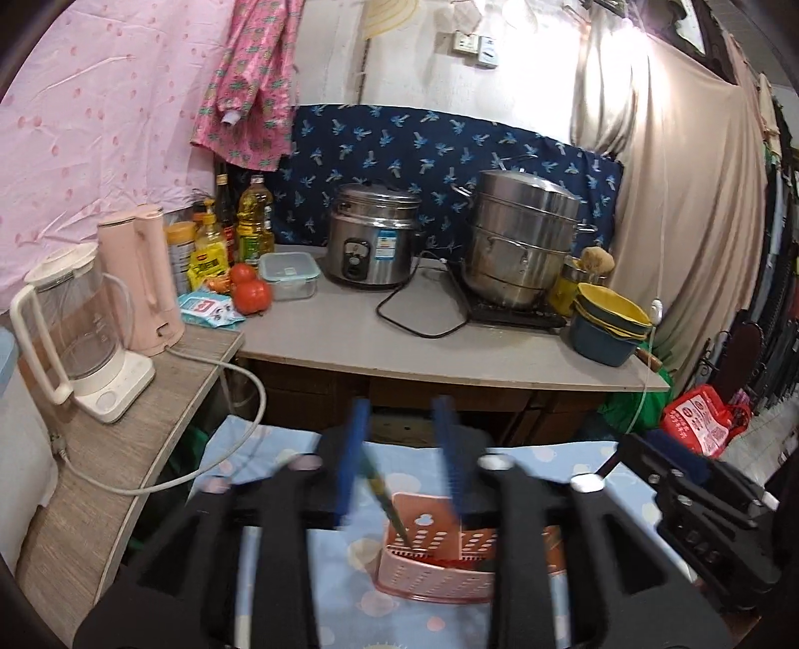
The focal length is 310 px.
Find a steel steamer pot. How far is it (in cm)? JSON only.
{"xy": [519, 240], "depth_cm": 64.0}
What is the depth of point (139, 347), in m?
0.379
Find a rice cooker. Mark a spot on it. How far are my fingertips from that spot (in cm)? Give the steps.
Where the fingertips would meet: pixel (399, 404), depth ≈ 13.1 cm
Rice cooker: pixel (373, 235), depth ≈ 71.9 cm
Ahead = object depth - fingertip depth = 71.9 - 13.1 = 58.8 cm
Right of the fingertips ≈ -6.3 cm
Down from the fingertips ≈ -24.7 cm
Distance = √(ahead² + right² + down²) = √(58.8² + (-6.3)² + (-24.7)²) = 64.1 cm
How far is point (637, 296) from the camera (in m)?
0.905
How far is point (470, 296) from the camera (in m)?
0.763
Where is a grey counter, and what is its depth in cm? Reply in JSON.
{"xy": [450, 349], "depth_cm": 62.1}
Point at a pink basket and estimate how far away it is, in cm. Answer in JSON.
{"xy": [435, 573], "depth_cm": 17.3}
